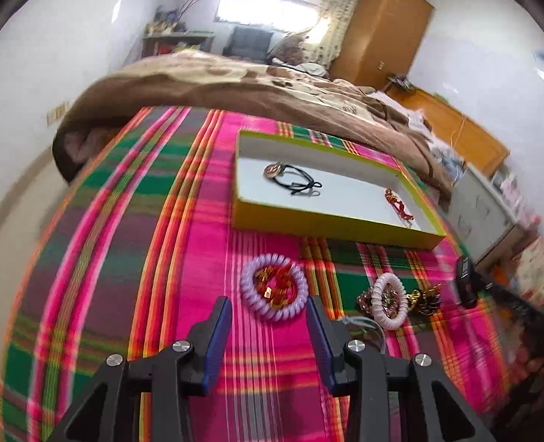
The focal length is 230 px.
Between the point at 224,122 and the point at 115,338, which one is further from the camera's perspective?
the point at 224,122

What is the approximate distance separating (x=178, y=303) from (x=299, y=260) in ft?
0.35

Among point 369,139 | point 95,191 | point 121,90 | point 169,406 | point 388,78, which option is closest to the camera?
point 169,406

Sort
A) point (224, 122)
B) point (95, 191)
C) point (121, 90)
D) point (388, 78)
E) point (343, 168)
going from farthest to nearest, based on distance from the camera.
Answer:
point (388, 78), point (121, 90), point (224, 122), point (343, 168), point (95, 191)

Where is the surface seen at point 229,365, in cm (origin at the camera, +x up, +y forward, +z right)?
(-9.0, 12.2, -2.7)

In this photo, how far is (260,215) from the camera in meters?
0.19

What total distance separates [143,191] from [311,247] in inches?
6.97

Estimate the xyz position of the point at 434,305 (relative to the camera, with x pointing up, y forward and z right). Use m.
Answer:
(-0.082, 0.180, 0.166)

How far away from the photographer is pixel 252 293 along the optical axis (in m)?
0.16

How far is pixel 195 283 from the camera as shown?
6.16 inches

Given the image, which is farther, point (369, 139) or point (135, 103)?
point (369, 139)

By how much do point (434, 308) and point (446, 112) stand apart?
1902 mm

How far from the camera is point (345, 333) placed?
83 mm

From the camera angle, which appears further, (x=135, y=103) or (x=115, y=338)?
(x=135, y=103)

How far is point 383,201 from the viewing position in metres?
0.32

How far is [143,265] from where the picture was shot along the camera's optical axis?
0.15 metres

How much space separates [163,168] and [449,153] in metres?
1.55

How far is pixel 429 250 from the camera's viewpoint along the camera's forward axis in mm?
272

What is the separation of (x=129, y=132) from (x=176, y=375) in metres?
0.35

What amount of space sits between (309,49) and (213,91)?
93.78 inches

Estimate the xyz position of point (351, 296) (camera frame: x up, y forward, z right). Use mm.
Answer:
(-65, 185, 70)

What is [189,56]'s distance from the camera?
1.02 metres

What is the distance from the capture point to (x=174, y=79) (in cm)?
65.7
